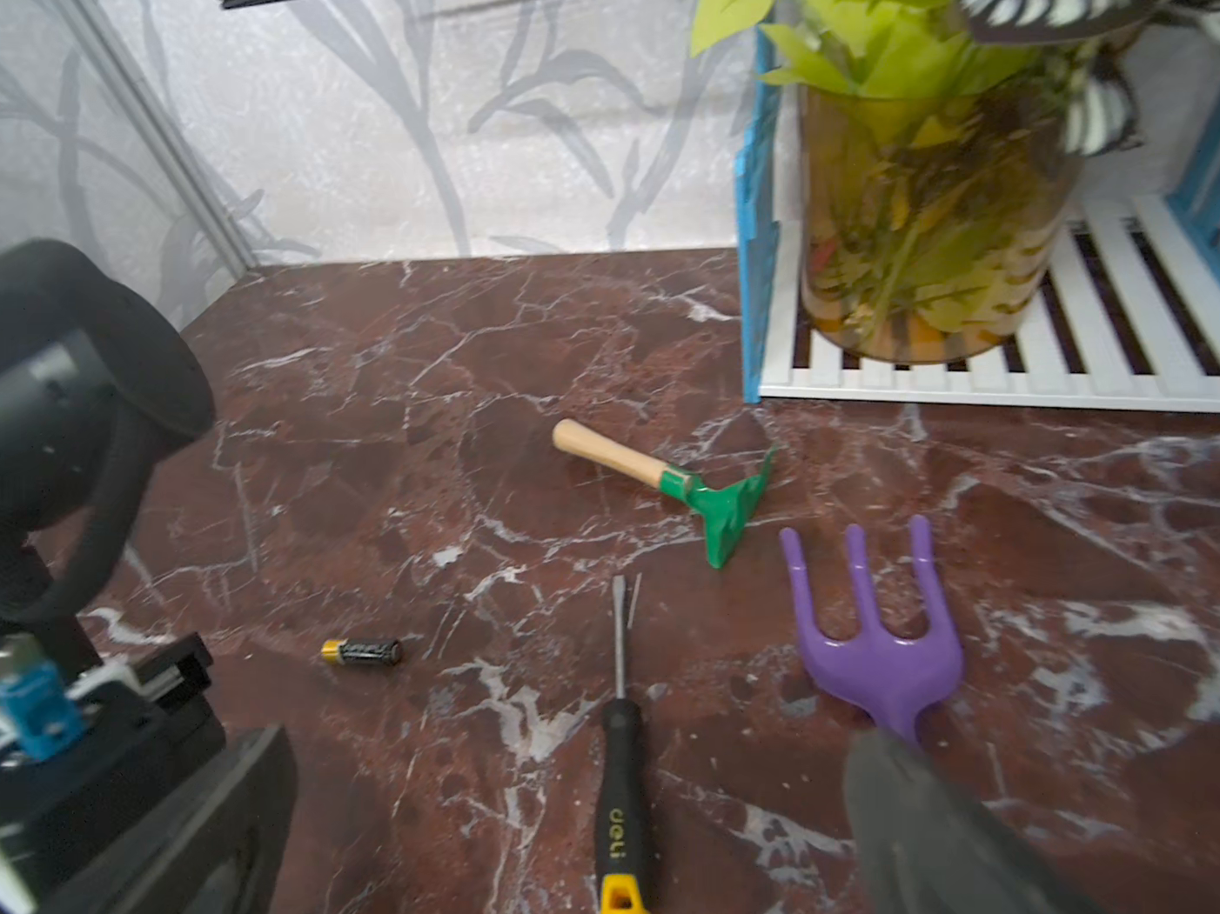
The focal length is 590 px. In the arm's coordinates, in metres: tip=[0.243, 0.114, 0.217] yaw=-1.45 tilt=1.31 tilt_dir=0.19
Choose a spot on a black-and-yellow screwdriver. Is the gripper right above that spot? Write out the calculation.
Black-and-yellow screwdriver: at (621, 807)
Spot straight below the gripper: below the picture
Offset right in the picture ≈ -0.025 m
Offset up in the picture ≈ 0.047 m
Picture right, in the arm's axes = (cos(yaw), sin(yaw)) = (cos(-1.45), sin(-1.45)) = (0.121, -0.993)
Picture up, in the arm's axes = (-sin(yaw), cos(yaw)) = (0.993, 0.121)
Move = offset right × picture right + offset up × picture up = -0.025 × (0.121, -0.993) + 0.047 × (0.993, 0.121) = (0.044, 0.031) m
New position = tip + move = (0.243, 0.114) + (0.044, 0.031) = (0.287, 0.145) m
Distance to move = √(0.044² + 0.031²) = 0.054 m
Lined up (within 0.02 m)? 0.054 ≥ 0.02, so no
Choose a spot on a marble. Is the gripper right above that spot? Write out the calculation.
Marble: at (1178, 720)
Spot straight below the gripper: below the picture
Offset right in the picture ≈ 0.213 m
Offset up in the picture ≈ 0.070 m
Picture right, in the arm's axes = (cos(yaw), sin(yaw)) = (cos(-1.45), sin(-1.45)) = (0.121, -0.993)
Picture up, in the arm's axes = (-sin(yaw), cos(yaw)) = (0.993, 0.121)
Move = offset right × picture right + offset up × picture up = 0.213 × (0.121, -0.993) + 0.070 × (0.993, 0.121) = (0.095, -0.203) m
New position = tip + move = (0.243, 0.114) + (0.095, -0.203) = (0.338, -0.089) m
Distance to move = √(0.095² + (-0.203)²) = 0.224 m
Lined up (within 0.02 m)? 0.224 ≥ 0.02, so no
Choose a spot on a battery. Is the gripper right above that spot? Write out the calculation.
Battery: at (343, 650)
Spot straight below the gripper: below the picture
Offset right in the picture ≈ -0.193 m
Offset up in the picture ≈ 0.139 m
Picture right, in the arm's axes = (cos(yaw), sin(yaw)) = (cos(-1.45), sin(-1.45)) = (0.121, -0.993)
Picture up, in the arm's axes = (-sin(yaw), cos(yaw)) = (0.993, 0.121)
Move = offset right × picture right + offset up × picture up = -0.193 × (0.121, -0.993) + 0.139 × (0.993, 0.121) = (0.115, 0.208) m
New position = tip + move = (0.243, 0.114) + (0.115, 0.208) = (0.358, 0.322) m
Distance to move = √(0.115² + 0.208²) = 0.238 m
Lined up (within 0.02 m)? 0.238 ≥ 0.02, so no
